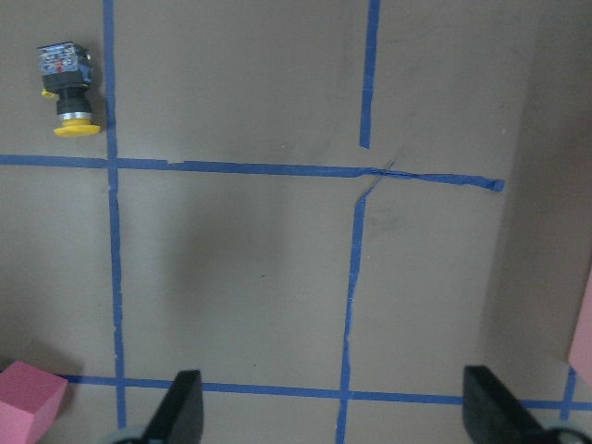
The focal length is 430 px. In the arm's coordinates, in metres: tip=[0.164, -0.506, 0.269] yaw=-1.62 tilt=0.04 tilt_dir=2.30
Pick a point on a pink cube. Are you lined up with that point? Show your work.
Pink cube: pixel (31, 392)
Spot straight below the gripper: (320, 245)
Offset right in the image ≈ -0.291 m
Offset up in the image ≈ -0.140 m
Image right, in the arm's axes = (cos(yaw), sin(yaw)) = (cos(-1.62), sin(-1.62)) = (-0.049, -0.999)
Image up, in the arm's axes = (-sin(yaw), cos(yaw)) = (0.999, -0.049)
Move = offset right × image right + offset up × image up = -0.291 × (-0.049, -0.999) + (-0.140) × (0.999, -0.049) = (-0.126, 0.298) m
Goal = tip + move = (0.164, -0.506) + (-0.126, 0.298) = (0.038, -0.208) m
Length of the move = √((-0.126)² + 0.298²) = 0.324 m
Lined up (within 0.02 m)? 0.324 ≥ 0.02, so no
